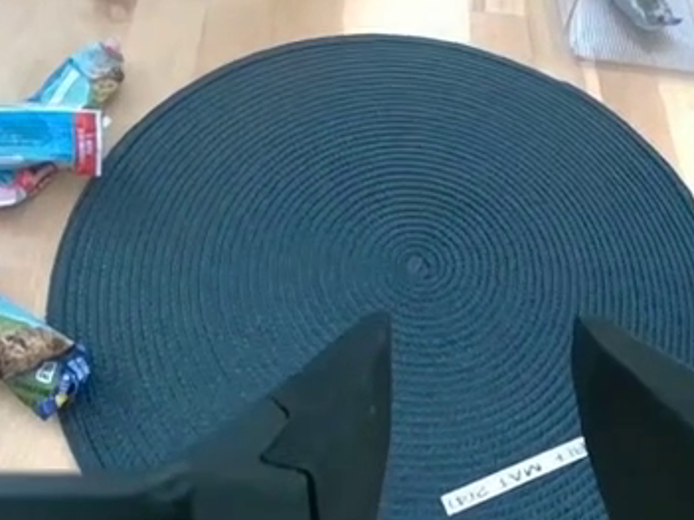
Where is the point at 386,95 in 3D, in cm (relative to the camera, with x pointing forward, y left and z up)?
(42.6, -2.8, 11.0)

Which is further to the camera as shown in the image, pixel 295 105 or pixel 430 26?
pixel 430 26

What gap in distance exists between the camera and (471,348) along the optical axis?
340 mm

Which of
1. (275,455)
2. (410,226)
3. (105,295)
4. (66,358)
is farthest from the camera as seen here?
(410,226)

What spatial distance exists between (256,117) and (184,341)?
154 millimetres

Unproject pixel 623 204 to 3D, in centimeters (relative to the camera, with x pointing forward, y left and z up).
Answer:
(39.2, -17.9, 3.6)

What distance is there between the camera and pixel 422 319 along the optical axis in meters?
0.348

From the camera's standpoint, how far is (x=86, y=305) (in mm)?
342

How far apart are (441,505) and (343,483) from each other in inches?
9.89

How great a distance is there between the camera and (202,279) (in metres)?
0.352

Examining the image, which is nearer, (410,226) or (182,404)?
(182,404)

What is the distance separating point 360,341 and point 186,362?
25.1 cm

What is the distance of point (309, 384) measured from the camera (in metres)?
0.079

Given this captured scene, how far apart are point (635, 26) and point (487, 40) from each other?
10.6 centimetres

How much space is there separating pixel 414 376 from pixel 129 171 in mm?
203

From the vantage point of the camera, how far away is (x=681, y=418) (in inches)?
2.60

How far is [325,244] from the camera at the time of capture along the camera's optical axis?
0.367 metres

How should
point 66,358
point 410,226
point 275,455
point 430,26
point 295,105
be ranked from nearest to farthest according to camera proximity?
point 275,455, point 66,358, point 410,226, point 295,105, point 430,26

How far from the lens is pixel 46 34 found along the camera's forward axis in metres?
0.438

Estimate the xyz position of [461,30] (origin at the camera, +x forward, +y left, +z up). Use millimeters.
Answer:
(467, -86, 172)

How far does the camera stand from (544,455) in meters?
0.312

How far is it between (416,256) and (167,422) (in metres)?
0.157

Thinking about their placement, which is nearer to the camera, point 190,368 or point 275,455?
point 275,455
